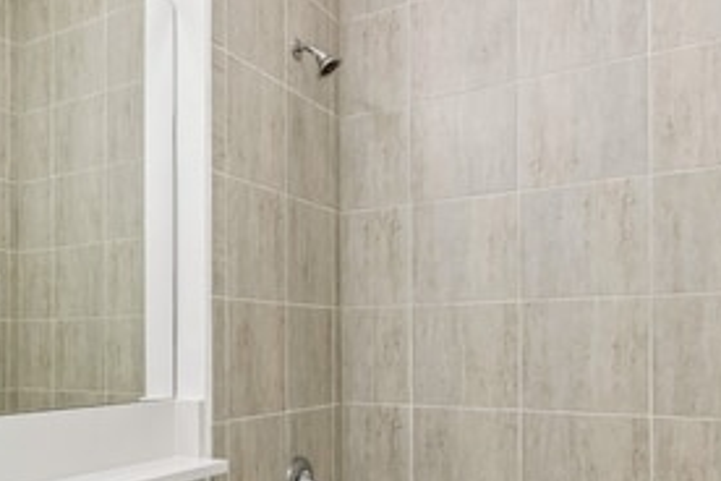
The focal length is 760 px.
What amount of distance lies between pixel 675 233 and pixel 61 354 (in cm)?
151

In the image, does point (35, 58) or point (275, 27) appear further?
point (275, 27)

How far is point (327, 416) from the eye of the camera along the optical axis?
2.29m

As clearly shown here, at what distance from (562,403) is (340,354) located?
0.64 m

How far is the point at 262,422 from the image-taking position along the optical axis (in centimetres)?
193

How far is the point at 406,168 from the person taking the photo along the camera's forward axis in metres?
2.41

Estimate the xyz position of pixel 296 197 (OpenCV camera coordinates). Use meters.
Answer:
(-0.19, -0.12, 2.20)

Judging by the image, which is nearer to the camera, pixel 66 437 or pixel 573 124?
pixel 66 437

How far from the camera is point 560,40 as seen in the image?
89.9 inches

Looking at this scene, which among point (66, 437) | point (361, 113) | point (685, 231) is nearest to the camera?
point (66, 437)

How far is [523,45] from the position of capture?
232 centimetres

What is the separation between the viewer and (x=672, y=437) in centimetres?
205

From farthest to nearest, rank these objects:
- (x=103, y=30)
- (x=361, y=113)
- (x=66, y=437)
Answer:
(x=361, y=113)
(x=103, y=30)
(x=66, y=437)

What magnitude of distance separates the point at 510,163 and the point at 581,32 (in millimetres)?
360

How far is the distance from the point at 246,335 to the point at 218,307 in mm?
147

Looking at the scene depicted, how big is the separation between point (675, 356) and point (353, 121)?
111 centimetres

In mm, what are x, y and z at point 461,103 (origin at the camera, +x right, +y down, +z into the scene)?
(255, -378, 2374)

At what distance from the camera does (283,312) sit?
207 cm

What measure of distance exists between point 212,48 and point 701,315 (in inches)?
52.5

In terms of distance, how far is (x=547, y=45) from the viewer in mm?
2294

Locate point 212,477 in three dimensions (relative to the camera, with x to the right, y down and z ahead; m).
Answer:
(-0.34, 0.55, 1.69)

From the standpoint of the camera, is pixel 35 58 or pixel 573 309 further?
pixel 573 309

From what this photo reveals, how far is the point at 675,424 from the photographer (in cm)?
205
